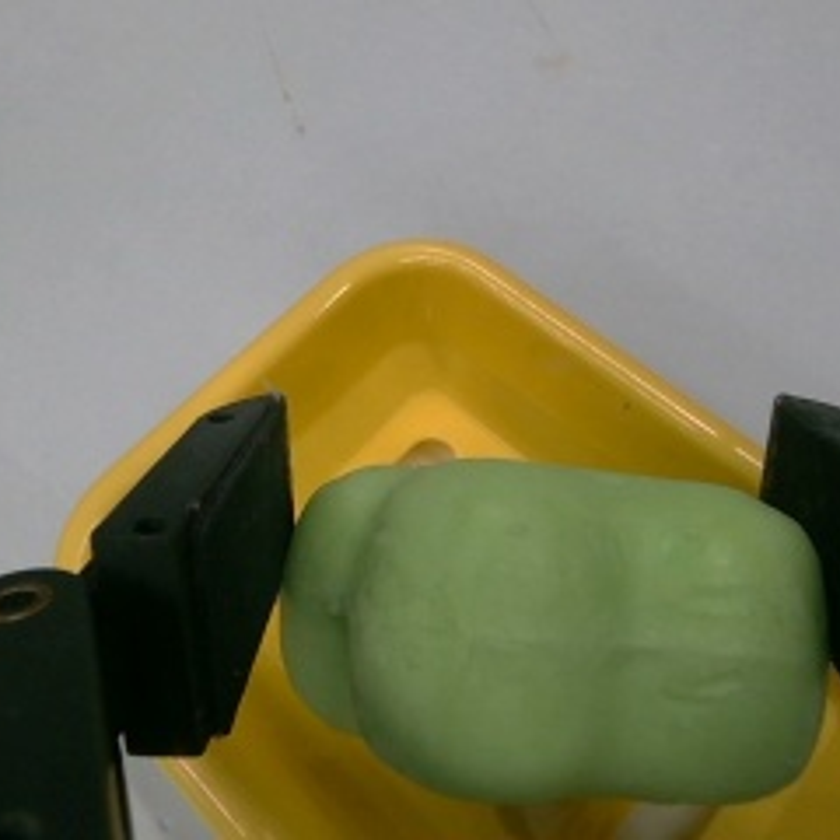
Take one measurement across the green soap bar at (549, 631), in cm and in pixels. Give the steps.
True size ≈ 5.7 cm
Endpoints: (285, 631), (824, 631)
Size in the image = 824 - 285 = 539 px
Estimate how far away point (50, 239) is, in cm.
19.2
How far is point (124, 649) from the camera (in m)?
0.07
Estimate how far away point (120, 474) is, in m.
0.11
